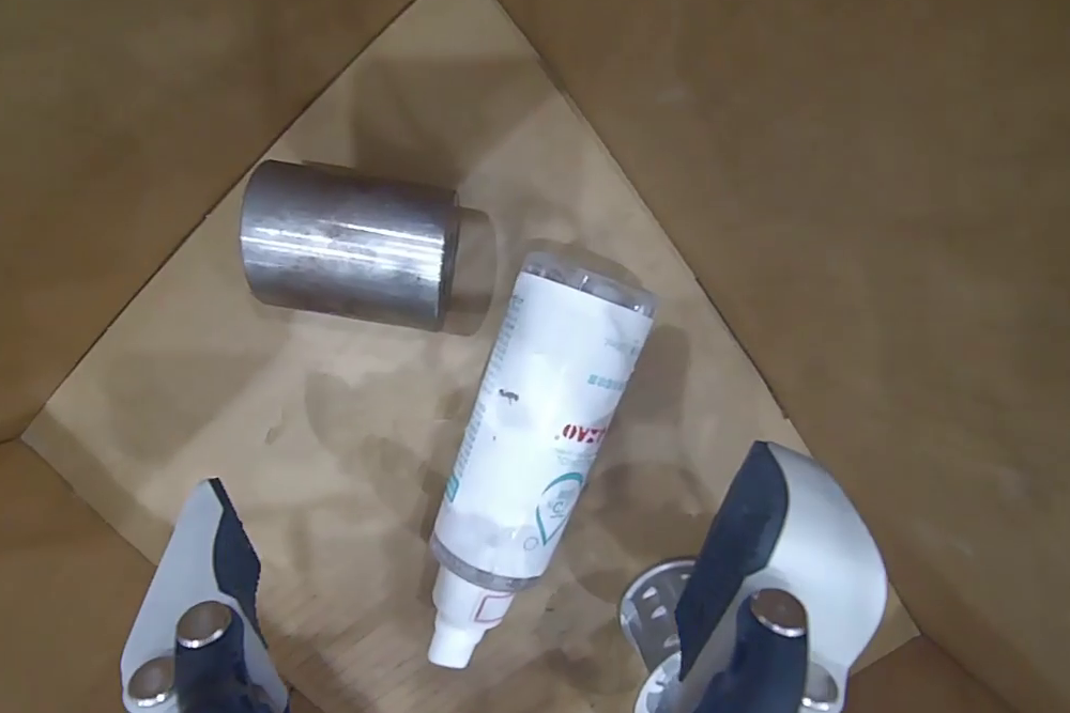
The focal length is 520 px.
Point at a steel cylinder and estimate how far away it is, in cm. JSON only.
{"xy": [349, 254], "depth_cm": 12.9}
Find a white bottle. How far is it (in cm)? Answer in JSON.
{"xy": [545, 422], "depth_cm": 13.8}
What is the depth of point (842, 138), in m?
0.067
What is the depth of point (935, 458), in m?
0.105
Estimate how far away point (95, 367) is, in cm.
17.3
